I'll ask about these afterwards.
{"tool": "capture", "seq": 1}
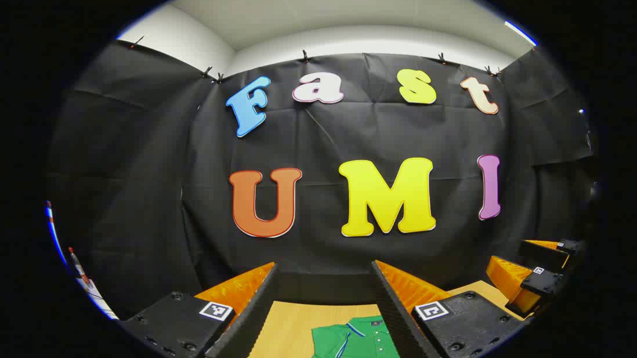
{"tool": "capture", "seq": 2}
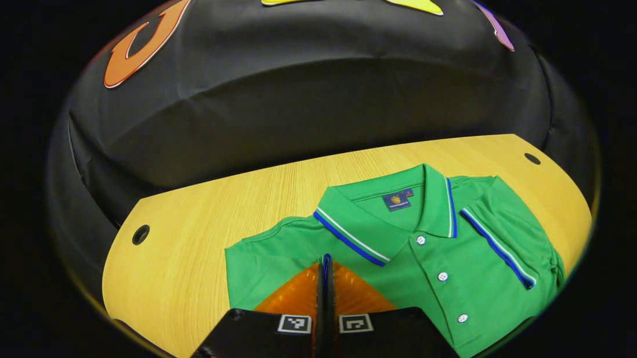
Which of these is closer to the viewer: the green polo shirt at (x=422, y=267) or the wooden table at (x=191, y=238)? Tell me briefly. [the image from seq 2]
Looks like the green polo shirt.
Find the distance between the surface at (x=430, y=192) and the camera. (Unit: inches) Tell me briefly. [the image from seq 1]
It's roughly 22 in from the lens.
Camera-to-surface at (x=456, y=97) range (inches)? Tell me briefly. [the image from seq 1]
Depth: 25 in.
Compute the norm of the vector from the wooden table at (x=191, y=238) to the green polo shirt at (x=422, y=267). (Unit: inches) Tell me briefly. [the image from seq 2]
Roughly 10 in.
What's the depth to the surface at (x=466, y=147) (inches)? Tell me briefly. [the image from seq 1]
I'd say 22 in.
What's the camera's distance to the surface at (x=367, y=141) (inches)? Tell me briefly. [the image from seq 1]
Roughly 25 in.
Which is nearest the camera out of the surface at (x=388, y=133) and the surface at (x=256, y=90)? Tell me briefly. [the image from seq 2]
That's the surface at (x=256, y=90).
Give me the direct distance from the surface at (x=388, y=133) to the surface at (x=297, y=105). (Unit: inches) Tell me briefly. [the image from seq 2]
About 6 in apart.
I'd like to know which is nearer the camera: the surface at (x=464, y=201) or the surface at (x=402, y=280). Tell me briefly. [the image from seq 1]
The surface at (x=402, y=280).
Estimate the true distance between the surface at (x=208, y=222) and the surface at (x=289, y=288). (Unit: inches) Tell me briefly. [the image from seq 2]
Straight line: 6 in.
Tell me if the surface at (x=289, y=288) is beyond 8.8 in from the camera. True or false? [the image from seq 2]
false
